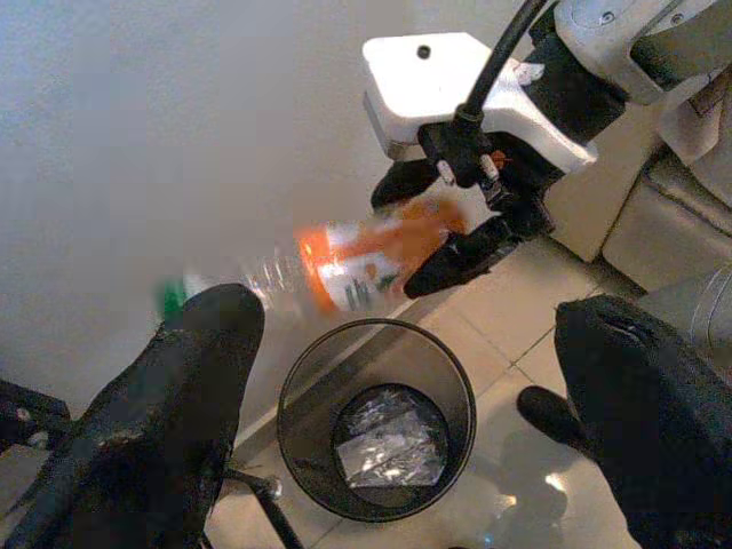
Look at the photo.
> I want to know how far the point at (161, 170) is from the camera. A rough figure will do. Say it as you would aloud.
thirty-six centimetres
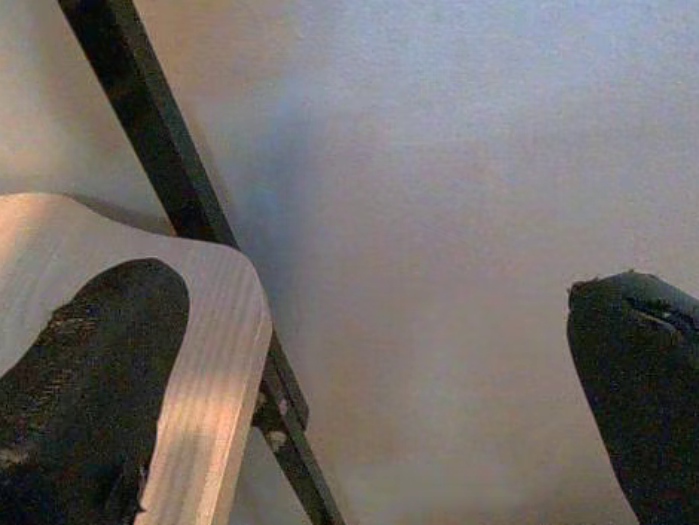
> I want to know how far the point at (91, 387) is from the camera. A rough figure will do. Say it as you would aloud.
seven centimetres
